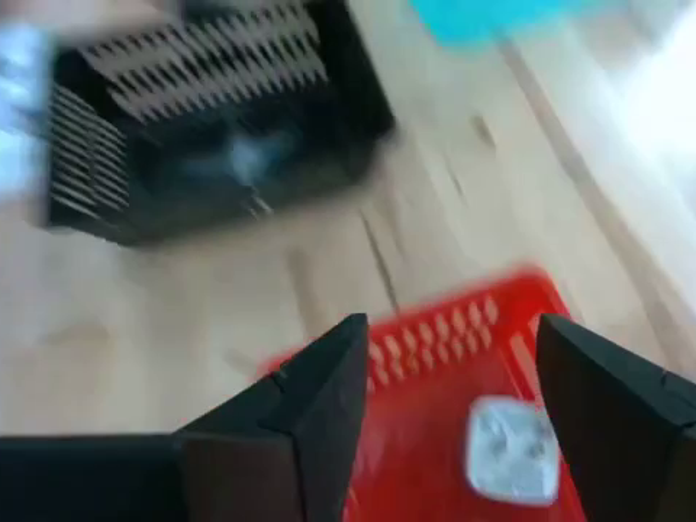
Operator question: how far should I jog the arm left/right and up/down to center on the small white cube? I need it in centimetres. Answer in JSON. Use signs: + is left and up.
Answer:
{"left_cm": -2.5, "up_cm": -7.0}
How far away from the fingertips is the red basket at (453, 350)? I need it in centimetres. Answer in JSON.
Answer:
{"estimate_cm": 10.2}
What distance separates the small white cube from the camera? I need it in centimetres. Answer in JSON.
Answer:
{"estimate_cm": 17.1}
